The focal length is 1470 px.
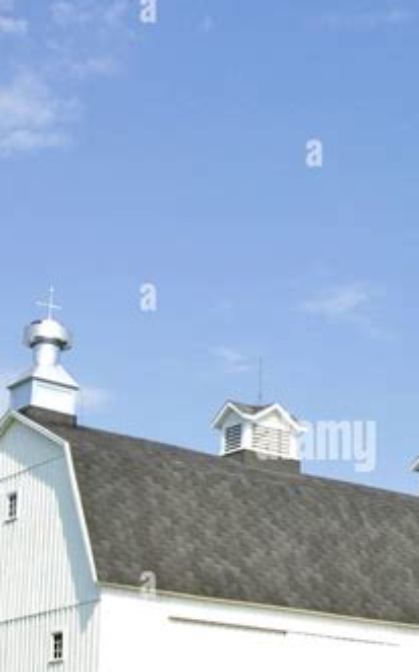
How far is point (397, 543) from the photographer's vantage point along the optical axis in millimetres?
37181

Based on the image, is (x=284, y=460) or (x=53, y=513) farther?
(x=284, y=460)

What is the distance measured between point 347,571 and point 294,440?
6.05m

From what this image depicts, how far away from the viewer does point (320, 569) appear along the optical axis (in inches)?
1360

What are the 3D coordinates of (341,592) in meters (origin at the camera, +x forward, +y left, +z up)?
(34.23, -3.08, -6.02)

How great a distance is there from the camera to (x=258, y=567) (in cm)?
3326

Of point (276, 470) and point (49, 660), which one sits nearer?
point (49, 660)

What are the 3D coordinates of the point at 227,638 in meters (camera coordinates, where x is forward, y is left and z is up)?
(31.84, -0.38, -6.62)

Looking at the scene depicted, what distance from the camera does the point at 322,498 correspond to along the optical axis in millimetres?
37069

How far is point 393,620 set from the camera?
34.4m

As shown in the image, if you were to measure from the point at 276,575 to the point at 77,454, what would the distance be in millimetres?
5317

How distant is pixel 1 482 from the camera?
3487 centimetres

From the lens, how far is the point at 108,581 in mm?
30158

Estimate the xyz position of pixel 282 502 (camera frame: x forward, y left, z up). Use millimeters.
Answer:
(35984, -1778, -4096)

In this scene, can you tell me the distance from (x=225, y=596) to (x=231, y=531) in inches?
94.4

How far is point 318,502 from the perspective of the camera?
3682 centimetres

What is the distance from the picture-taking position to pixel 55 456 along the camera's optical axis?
108ft

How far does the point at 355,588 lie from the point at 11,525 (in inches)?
324

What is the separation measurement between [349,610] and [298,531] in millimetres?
2499

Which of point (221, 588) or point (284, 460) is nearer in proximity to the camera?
point (221, 588)

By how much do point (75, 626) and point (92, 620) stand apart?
2.21 ft
